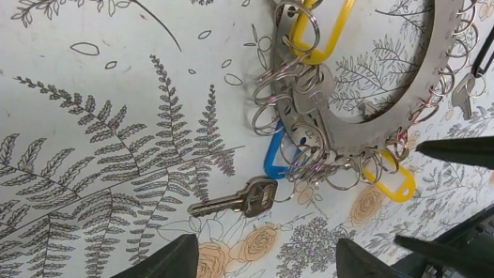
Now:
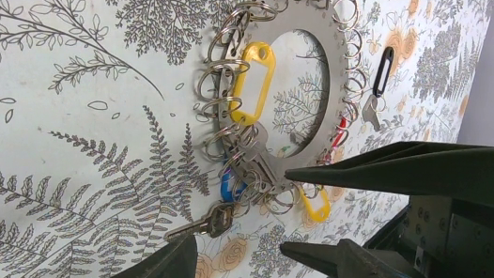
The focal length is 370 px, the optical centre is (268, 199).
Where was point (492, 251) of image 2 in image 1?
out of view
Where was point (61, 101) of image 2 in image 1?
[31, 38]
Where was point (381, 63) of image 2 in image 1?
[492, 33]
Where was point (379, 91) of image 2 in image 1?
[481, 70]
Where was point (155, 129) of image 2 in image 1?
[166, 87]
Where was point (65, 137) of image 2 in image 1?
[38, 86]
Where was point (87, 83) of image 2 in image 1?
[70, 16]
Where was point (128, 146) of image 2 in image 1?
[127, 105]
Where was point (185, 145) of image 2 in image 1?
[207, 112]
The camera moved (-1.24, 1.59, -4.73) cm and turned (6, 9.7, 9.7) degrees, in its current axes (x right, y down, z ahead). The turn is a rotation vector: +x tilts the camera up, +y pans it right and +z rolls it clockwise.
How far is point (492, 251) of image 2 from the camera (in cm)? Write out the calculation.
Same point in image 1: out of view, so can't triangulate
Depth ~ 15.3 cm
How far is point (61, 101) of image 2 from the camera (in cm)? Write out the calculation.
Same point in image 1: (31, 38)
Lens distortion: small
Corrected for the turn = (31, 38) rotated by (-6, -9.7, -9.7) degrees = (-82, 114)
Disparity in x = -82 - 61 = -143 px
Pixels from centre = -82 - 268 = -350 px
Depth = (focal length * move right - pixels from centre * move ahead) / disparity = (370 * (-1.24) - (-350) * (-4.73)) / (-143) = (-458.8 - 1655.5) / (-143) = -2114.3 / (-143) = 14.8 cm
